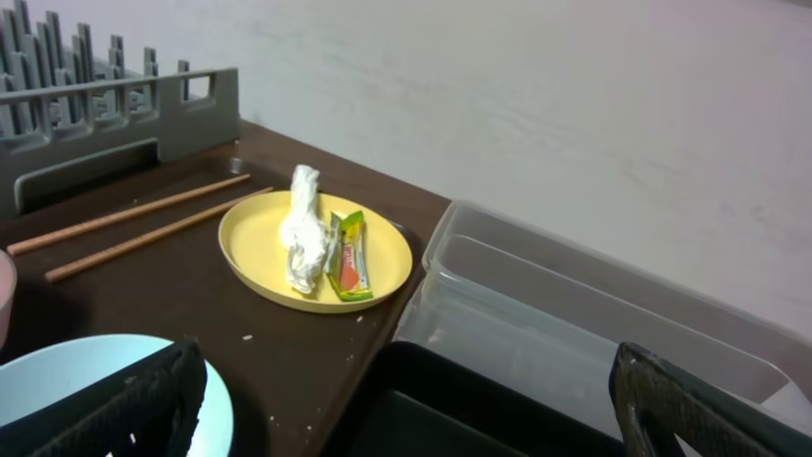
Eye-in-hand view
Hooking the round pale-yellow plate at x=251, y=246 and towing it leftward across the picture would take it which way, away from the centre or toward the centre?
away from the centre
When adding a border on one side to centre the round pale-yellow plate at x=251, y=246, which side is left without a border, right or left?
right
